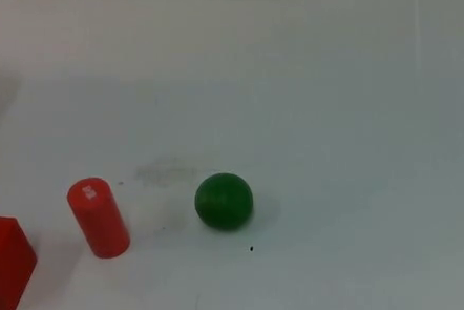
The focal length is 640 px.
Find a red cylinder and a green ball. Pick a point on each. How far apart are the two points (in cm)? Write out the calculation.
Red cylinder: pixel (91, 201), depth ≈ 43.5 cm
Green ball: pixel (224, 199), depth ≈ 47.2 cm
Difference across the image ≈ 8.4 cm
Depth difference = 47.2 - 43.5 = 3.7 cm
Straight-line distance = √(difference across the image² + depth difference²) = √(8.4² + 3.7²) = 9.2 cm
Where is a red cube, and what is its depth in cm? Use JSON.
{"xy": [9, 253], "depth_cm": 43.5}
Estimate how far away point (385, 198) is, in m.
0.52
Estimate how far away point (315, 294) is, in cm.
45.8
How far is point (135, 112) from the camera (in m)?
0.59
